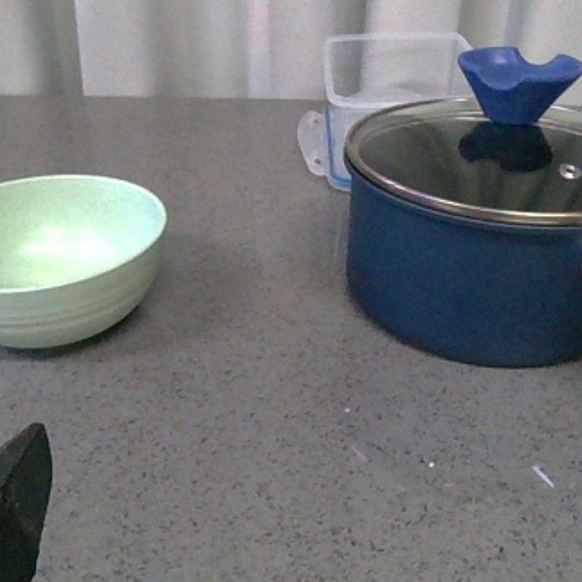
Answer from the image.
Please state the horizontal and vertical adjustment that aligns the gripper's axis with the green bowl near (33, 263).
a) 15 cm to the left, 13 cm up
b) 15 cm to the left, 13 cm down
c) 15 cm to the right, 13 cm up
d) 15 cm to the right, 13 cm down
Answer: b
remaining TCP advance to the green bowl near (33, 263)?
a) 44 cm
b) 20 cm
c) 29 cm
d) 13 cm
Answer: c
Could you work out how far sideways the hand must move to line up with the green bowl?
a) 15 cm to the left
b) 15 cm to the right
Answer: a
